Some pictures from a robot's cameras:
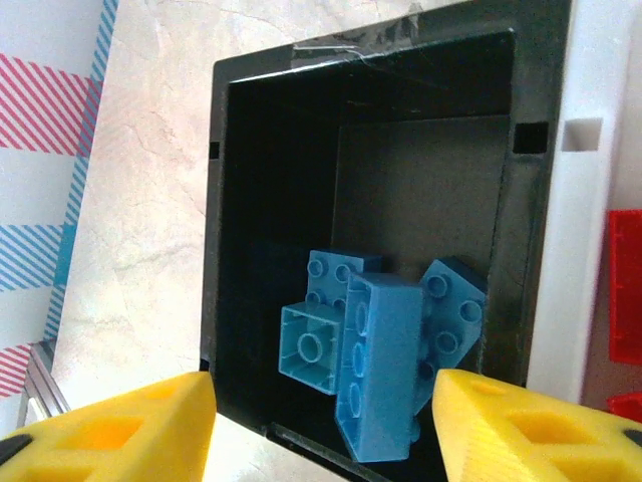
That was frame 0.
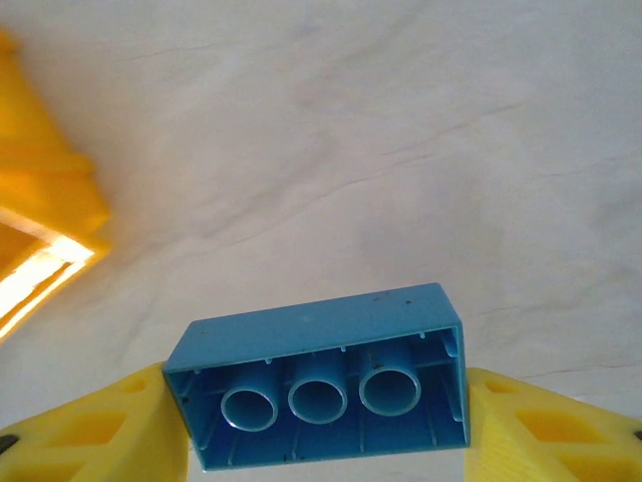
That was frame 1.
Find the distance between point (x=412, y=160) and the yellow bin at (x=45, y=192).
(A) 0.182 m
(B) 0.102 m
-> A
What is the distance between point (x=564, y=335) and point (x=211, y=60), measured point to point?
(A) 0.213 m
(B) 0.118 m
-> A
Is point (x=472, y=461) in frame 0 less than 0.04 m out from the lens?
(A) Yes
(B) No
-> B
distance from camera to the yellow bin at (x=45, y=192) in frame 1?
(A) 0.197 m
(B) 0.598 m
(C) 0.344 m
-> A
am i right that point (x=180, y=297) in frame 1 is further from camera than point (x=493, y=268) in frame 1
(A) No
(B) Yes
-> B
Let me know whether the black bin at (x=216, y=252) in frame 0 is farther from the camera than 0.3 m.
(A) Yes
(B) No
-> B
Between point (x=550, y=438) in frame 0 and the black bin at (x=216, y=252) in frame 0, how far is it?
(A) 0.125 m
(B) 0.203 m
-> A
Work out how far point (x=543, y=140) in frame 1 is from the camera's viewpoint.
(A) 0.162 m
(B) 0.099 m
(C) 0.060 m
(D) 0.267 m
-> A
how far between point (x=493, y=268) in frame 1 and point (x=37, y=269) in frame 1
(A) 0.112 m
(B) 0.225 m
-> B
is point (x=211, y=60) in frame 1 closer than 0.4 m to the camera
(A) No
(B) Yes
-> B
